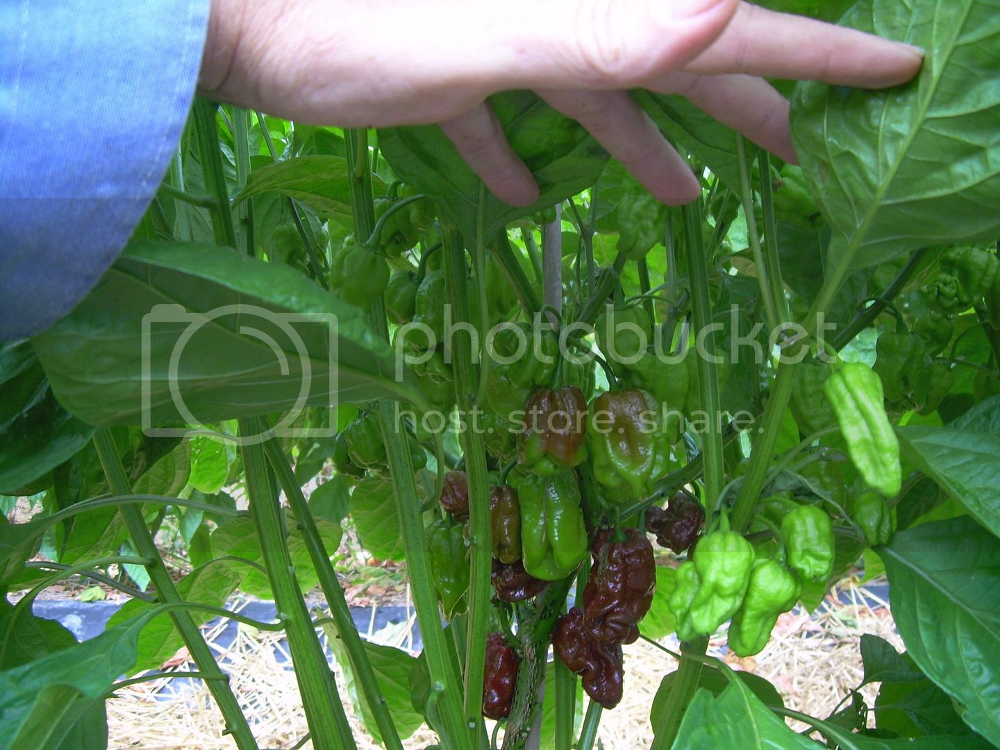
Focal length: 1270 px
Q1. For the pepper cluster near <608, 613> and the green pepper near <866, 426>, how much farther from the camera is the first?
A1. 17 cm

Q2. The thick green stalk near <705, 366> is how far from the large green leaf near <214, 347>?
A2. 22 cm

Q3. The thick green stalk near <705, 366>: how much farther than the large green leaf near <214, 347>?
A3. 10 cm

